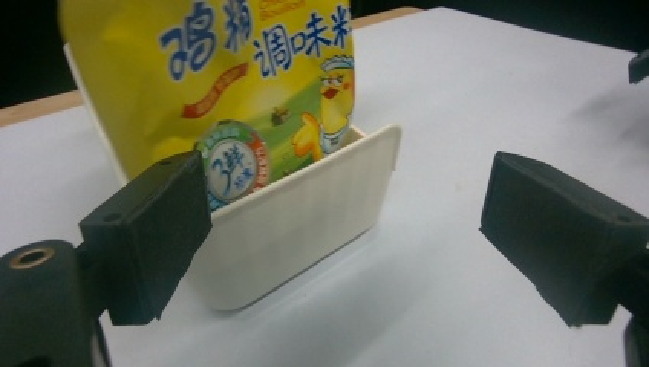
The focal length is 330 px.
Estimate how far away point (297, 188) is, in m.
0.16
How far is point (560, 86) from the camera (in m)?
0.39
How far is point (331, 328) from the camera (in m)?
0.18
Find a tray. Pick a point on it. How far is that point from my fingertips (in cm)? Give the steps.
Where the fingertips would meet: at (339, 169), depth ≈ 10.8 cm
Tray: at (306, 222), depth ≈ 17.6 cm
Ahead = object depth - fingertip depth = 17.6 - 10.8 = 6.8 cm
Right of the fingertips ≈ -1.4 cm
Down from the fingertips ≈ 2.5 cm
Total distance = √(ahead² + right² + down²) = √(6.8² + (-1.4)² + 2.5²) = 7.4 cm
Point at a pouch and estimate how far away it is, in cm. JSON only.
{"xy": [253, 84], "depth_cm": 14.7}
